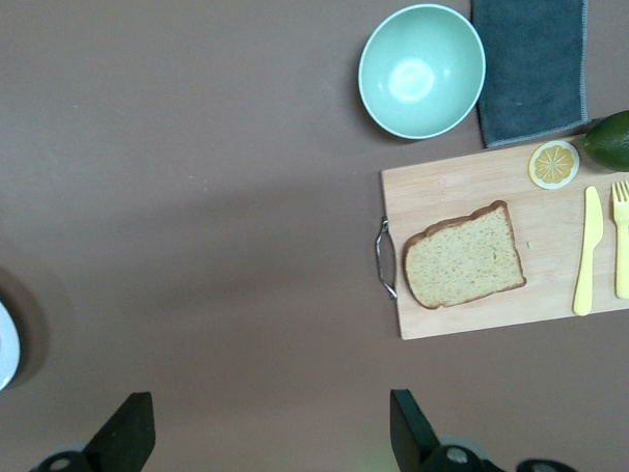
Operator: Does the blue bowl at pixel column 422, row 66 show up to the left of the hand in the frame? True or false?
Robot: False.
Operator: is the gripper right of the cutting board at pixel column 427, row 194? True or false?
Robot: False.
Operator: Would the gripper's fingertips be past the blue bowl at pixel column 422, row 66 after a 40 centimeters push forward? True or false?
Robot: True.
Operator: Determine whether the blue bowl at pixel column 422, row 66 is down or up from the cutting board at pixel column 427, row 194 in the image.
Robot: Up.
